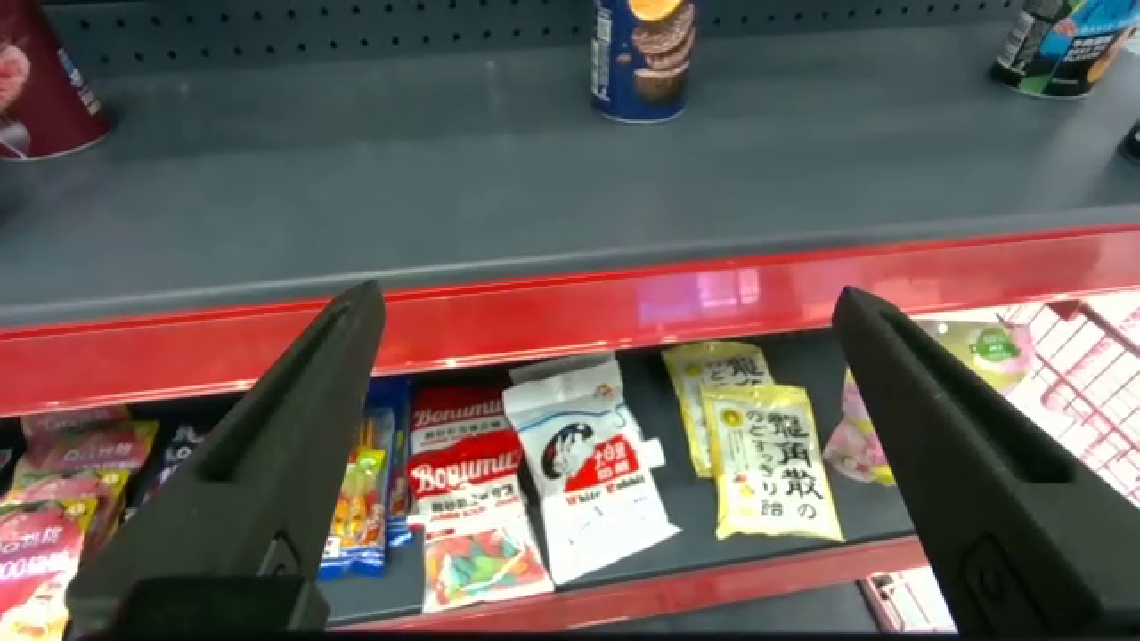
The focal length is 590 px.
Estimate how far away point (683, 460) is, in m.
0.676
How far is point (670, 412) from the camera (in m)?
0.720
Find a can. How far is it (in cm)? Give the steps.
Location: (643, 43)
Edge pixels: (592, 61), (688, 61)
Span in the image = 688 - 592 = 96 px
Real span ~ 6.2 cm
Depth = focal length * real span / span in the image = 590 * 6.2 / 96 = 38.1 cm
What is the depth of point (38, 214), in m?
0.326
